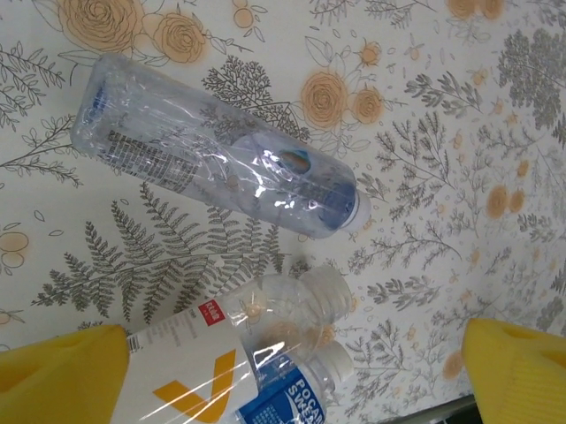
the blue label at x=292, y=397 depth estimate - 0.22 m.
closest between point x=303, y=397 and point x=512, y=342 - Point x=512, y=342.
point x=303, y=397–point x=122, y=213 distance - 0.16 m.
